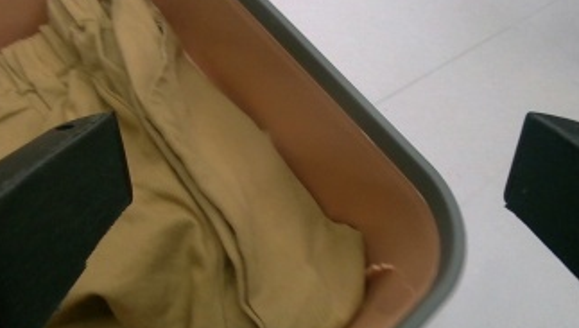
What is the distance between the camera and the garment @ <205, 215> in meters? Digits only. 0.161
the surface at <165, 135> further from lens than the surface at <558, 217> Yes
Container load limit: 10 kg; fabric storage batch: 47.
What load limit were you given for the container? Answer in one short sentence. The container's load limit is 10 kg.
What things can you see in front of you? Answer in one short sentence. I can see tan fabric in an orange-brown container with a grey rim, a pale surface, and my dark gripper fingers.
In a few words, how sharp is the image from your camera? Slightly soft and grainy.
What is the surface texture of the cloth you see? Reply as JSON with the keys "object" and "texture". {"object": "cloth", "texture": "wrinkled and folded"}
